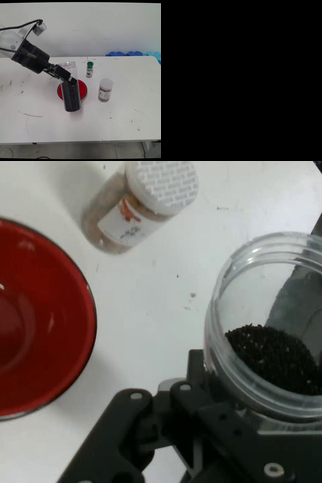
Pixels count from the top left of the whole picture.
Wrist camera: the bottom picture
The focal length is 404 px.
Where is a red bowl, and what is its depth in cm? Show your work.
Position in the image: (24, 328)
Opposite edges: (40, 233), (40, 407)
Apparent span = 407 - 233 = 174 px
Physical span: about 13.7 cm
Depth = focal length * physical span / apparent span = 404 * 13.7 / 174 = 31.8 cm
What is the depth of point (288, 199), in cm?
64.9
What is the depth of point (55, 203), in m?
0.41
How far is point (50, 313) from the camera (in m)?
0.35
